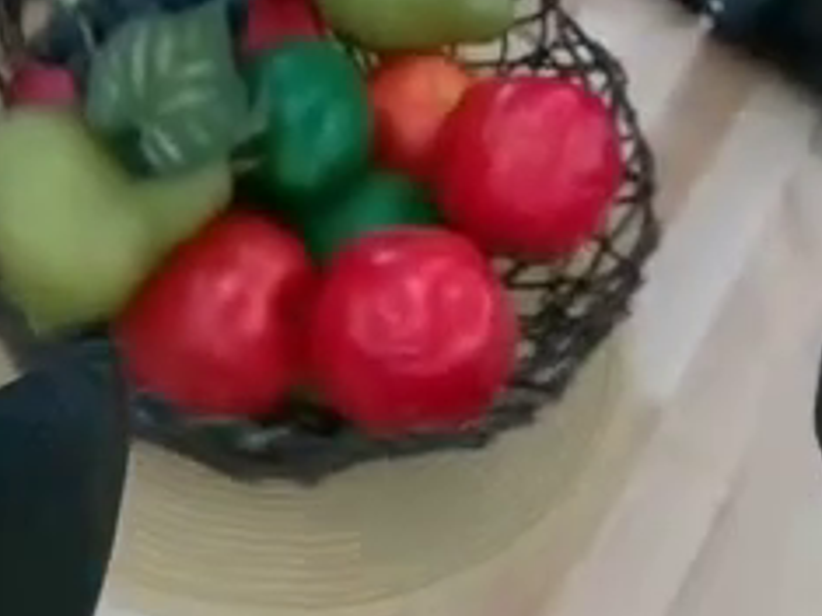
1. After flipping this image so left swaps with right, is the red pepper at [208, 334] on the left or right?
Right
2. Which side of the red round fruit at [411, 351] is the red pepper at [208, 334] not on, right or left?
Right
